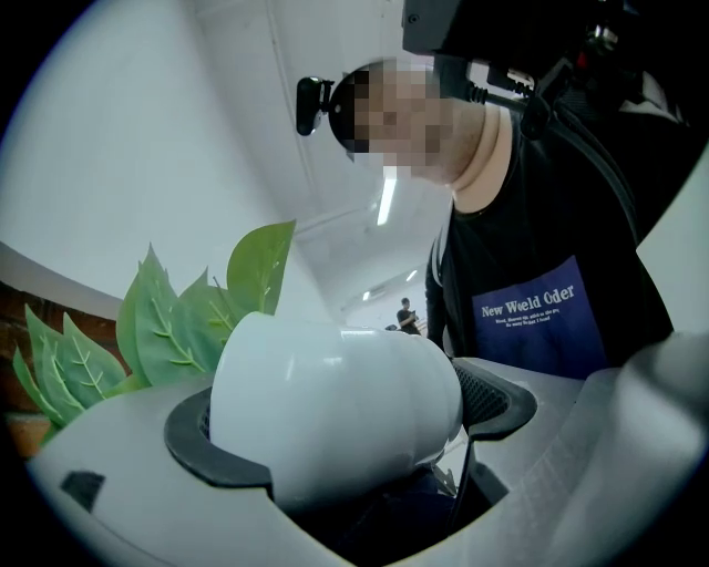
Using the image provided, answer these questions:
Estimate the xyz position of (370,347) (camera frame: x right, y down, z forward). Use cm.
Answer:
(0.4, 2.8, 7.0)

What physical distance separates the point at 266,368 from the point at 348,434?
3.8 centimetres

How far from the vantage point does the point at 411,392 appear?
0.061m

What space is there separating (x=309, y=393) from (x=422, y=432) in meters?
0.050

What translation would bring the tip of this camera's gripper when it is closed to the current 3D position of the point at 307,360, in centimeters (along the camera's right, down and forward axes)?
(-2.8, -2.4, -5.0)

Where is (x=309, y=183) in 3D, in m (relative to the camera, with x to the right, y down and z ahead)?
(-0.652, -1.276, 1.919)

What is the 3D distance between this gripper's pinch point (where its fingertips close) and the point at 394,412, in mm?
56

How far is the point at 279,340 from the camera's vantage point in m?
0.064

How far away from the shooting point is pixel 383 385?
2.35 inches

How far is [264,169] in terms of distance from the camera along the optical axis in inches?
58.09

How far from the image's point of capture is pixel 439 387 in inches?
2.62

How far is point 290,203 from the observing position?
2.045 m

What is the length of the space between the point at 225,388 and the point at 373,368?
0.191 feet

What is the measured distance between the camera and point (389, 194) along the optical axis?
2408 mm

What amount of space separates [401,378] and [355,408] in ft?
0.074

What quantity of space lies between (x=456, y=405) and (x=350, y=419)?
0.182ft

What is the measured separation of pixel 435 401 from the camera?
0.203 ft

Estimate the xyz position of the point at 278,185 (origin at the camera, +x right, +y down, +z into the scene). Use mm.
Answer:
(-982, -1168, 1733)

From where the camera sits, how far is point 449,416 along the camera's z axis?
0.200 feet

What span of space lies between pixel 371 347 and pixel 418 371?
24 millimetres
